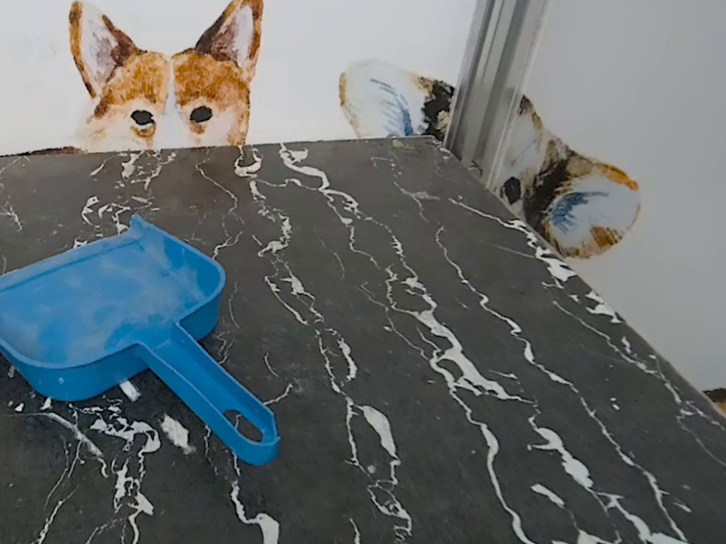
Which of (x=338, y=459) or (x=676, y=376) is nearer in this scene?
(x=338, y=459)

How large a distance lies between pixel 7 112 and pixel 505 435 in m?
0.41

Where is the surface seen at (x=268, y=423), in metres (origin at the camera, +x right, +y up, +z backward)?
(-0.040, -0.059, -0.253)

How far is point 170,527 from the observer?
0.21m

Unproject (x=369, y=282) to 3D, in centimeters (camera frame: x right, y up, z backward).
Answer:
(0.0, -0.6, -36.2)

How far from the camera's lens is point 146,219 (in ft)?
1.24

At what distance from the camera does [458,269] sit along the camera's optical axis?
38.6cm

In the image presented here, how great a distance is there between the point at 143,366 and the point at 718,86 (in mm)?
317

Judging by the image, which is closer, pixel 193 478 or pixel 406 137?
pixel 193 478

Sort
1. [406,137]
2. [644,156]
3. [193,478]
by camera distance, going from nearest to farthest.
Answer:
1. [193,478]
2. [644,156]
3. [406,137]

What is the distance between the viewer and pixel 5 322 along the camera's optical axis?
269 mm

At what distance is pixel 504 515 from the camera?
0.25 m

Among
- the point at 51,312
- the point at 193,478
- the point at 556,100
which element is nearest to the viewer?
the point at 193,478

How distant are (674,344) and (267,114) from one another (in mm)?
310

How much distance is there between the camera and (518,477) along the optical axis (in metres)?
0.27

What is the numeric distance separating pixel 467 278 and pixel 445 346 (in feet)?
0.21

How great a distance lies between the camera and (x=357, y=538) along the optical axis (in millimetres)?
229

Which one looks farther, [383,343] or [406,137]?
[406,137]

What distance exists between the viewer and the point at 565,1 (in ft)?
1.52

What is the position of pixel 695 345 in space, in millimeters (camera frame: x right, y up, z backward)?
(165, -38, -395)

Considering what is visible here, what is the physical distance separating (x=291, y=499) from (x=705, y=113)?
291mm

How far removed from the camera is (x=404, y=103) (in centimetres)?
55.5

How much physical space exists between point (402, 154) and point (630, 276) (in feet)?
0.55
